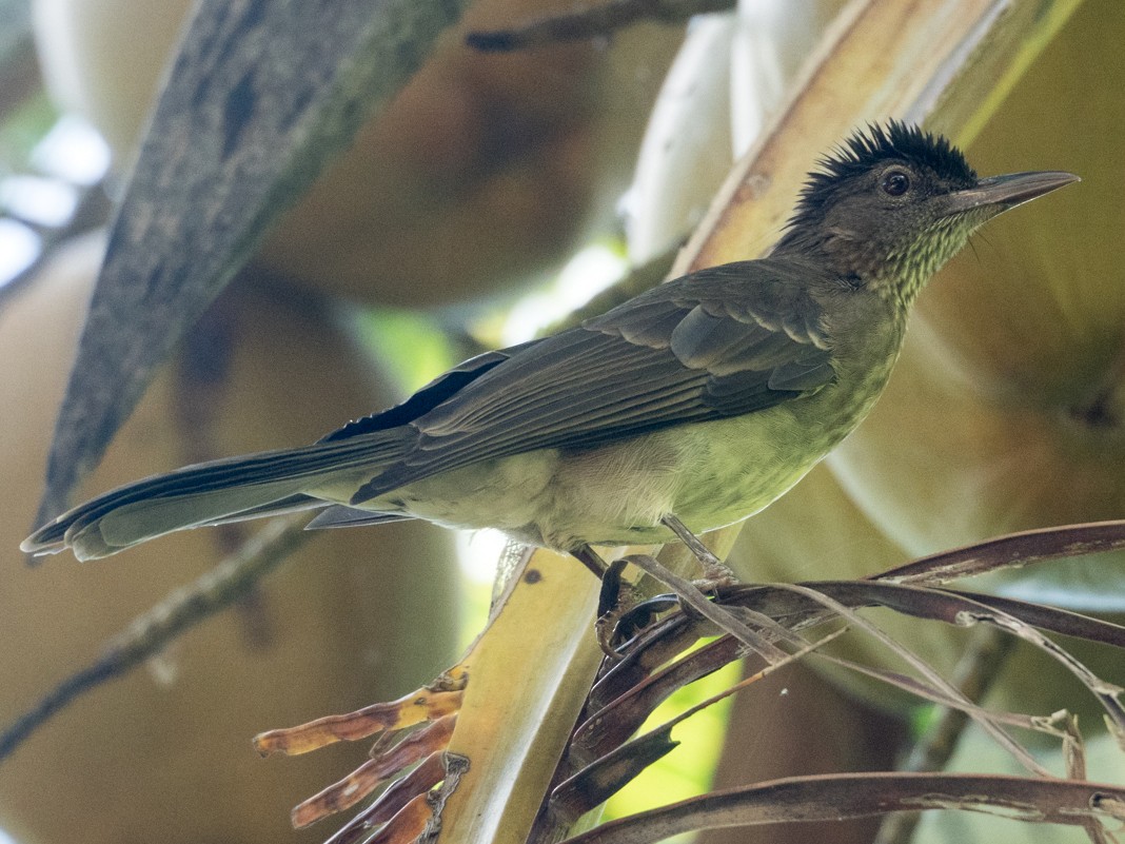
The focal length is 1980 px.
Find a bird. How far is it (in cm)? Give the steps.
Location: (628, 388)
Edges: (37, 553), (1069, 176)
Size in the image = √((1069 − 37)² + (553 − 176)²) = 1099 px
Real size ≈ 23.0 cm
Depth = focal length × real size ÷ size in the image = 1980 × 23.0 ÷ 1099 = 41.4 cm
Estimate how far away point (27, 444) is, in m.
0.521
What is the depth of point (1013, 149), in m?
0.417
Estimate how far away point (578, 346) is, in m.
0.421
